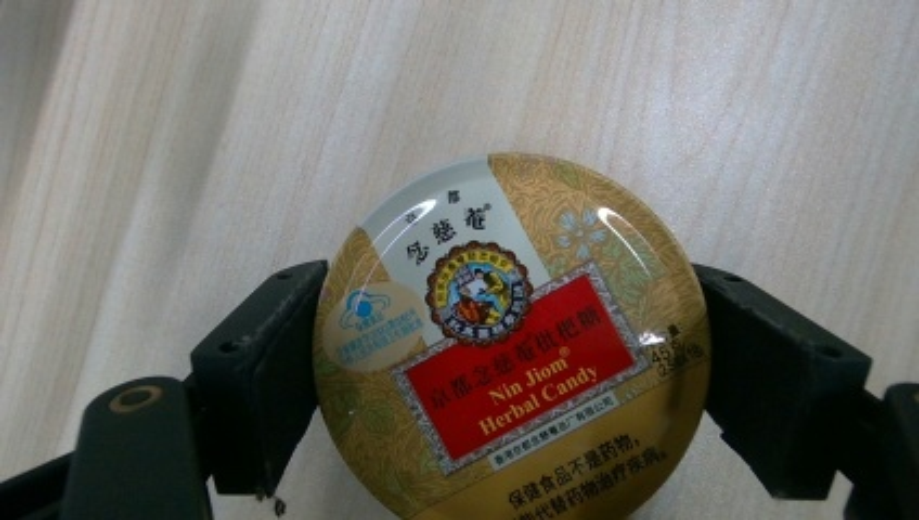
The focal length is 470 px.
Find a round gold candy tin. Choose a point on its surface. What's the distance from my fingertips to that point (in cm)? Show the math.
Where the fingertips would meet: pixel (499, 291), depth ≈ 11.4 cm
Round gold candy tin: pixel (512, 352), depth ≈ 7.1 cm
Forward = object depth - fingertip depth = 7.1 - 11.4 = -4.3 cm
Right of the fingertips ≈ -0.2 cm
Down from the fingertips ≈ 0.6 cm
Total distance = √(forward² + right² + down²) = √((-4.3)² + (-0.2)² + 0.6²) = 4.3 cm
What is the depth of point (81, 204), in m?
0.110
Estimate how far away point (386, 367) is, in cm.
7.2
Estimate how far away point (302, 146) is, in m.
0.108
